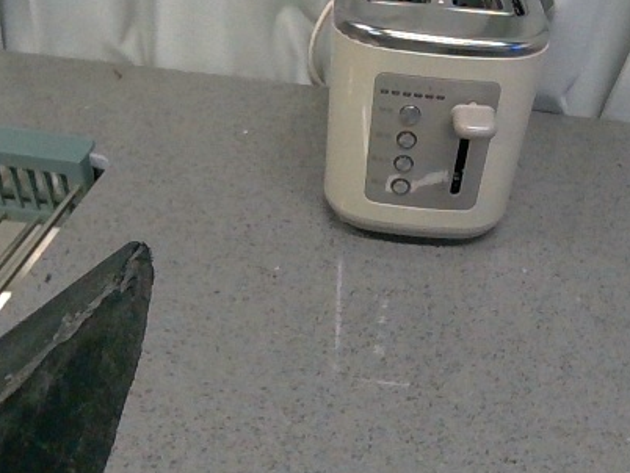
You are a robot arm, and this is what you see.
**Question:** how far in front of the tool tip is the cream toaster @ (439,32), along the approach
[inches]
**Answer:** Still 12.1 inches.

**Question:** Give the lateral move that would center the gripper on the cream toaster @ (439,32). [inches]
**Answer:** 1.9 inches to the right, more or less.

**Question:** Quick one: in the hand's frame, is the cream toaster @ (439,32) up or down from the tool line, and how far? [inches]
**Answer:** You'd move 2.7 inches down.

